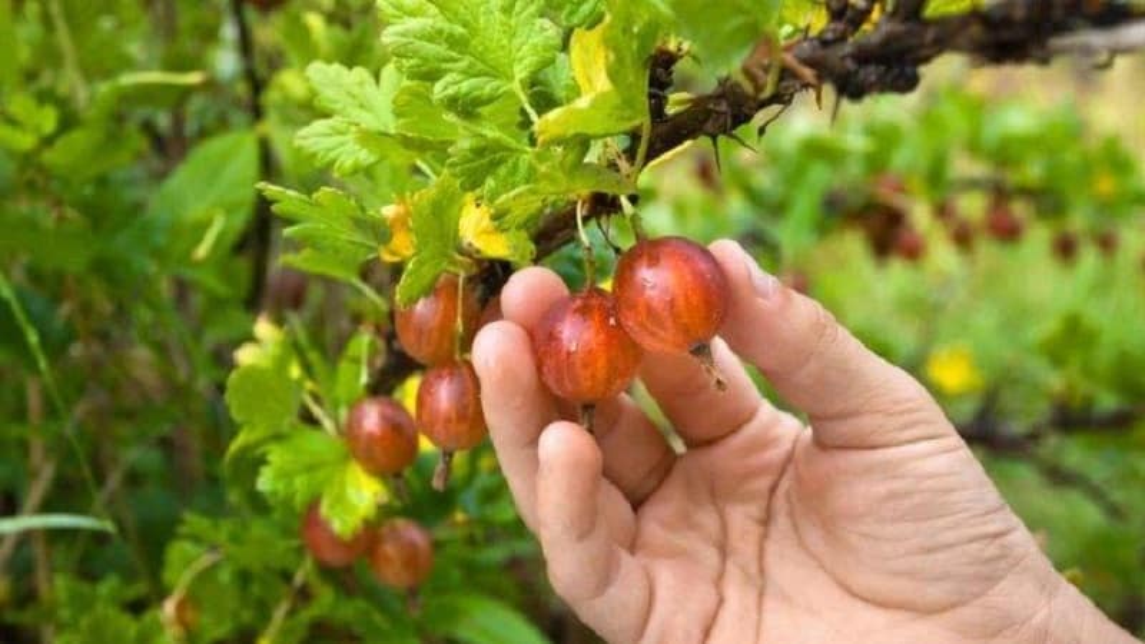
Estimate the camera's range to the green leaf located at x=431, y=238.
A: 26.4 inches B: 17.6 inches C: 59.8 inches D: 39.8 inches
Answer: B: 17.6 inches
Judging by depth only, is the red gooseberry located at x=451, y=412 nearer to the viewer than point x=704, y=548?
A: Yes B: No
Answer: A: Yes
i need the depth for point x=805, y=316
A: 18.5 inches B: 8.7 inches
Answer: A: 18.5 inches
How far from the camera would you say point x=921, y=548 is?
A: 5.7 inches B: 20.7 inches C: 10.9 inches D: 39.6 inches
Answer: B: 20.7 inches
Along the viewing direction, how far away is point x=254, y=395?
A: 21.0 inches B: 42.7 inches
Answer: A: 21.0 inches
